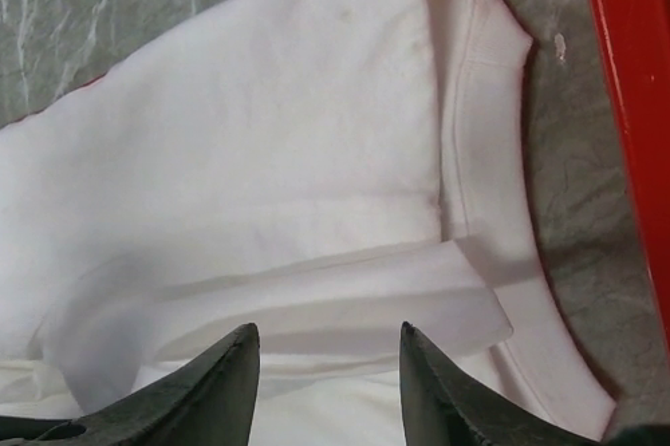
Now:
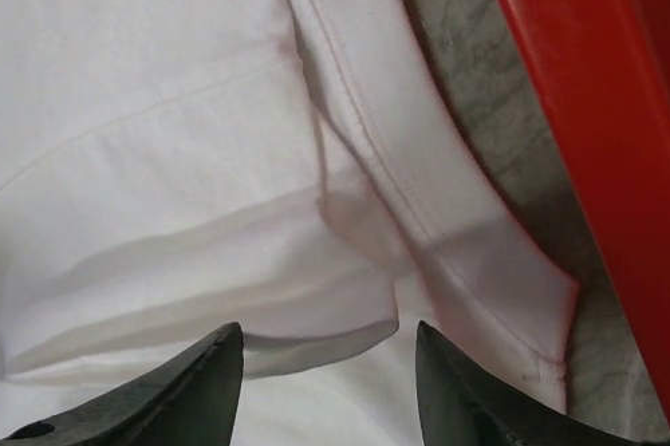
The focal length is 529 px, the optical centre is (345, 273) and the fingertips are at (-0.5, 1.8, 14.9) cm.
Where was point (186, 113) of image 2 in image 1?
[335, 226]
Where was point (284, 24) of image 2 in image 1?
[434, 184]
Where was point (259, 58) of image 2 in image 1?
[409, 202]
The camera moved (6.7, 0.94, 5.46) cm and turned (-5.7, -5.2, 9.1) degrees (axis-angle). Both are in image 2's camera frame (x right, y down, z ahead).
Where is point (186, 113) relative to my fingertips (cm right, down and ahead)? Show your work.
Match in image 1: (335, 226)
Lens distortion: small
Corrected for the turn = (335, 226) rotated by (5.7, 5.2, -9.1) degrees = (371, 171)
Parallax in x = 371 - 186 = 185 px
Pixels from centre = 371 - 345 = 26 px
Depth = (focal length · move right - pixels from centre · move ahead) / parallax = (529 · 6.7 - 26 · 5.46) / 185 = (3544.3 - 141.96) / 185 = 3402.34 / 185 = 18.4 cm
Right of the camera = (x - centre x) · depth / focal length = (186 - 345) · 18.4 / 529 = -5.5 cm
Down from the camera = (y - centre y) · depth / focal length = (113 - 273) · 18.4 / 529 = -5.6 cm
From the fingertips = (right, down, depth) - fingertips = (-5.5, -5.6, 18.4) - (-0.5, 1.8, 14.9) = (-5.0, -7.4, 3.5) cm
Is that point where the fingertips would close? no
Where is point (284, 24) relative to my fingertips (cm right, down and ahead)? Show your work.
Match in image 1: (434, 184)
Lens distortion: small
Corrected for the turn = (434, 184) rotated by (5.7, 5.2, -9.1) degrees = (467, 109)
Parallax in x = 467 - 284 = 183 px
Pixels from centre = 467 - 345 = 122 px
Depth = (focal length · move right - pixels from centre · move ahead) / parallax = (529 · 6.7 - 122 · 5.46) / 183 = (3544.3 - 666.12) / 183 = 2878.18 / 183 = 15.7 cm
Right of the camera = (x - centre x) · depth / focal length = (284 - 345) · 15.7 / 529 = -1.8 cm
Down from the camera = (y - centre y) · depth / focal length = (24 - 273) · 15.7 / 529 = -7.4 cm
From the fingertips = (right, down, depth) - fingertips = (-1.8, -7.4, 15.7) - (-0.5, 1.8, 14.9) = (-1.3, -9.2, 0.8) cm
Is that point where the fingertips would close? no
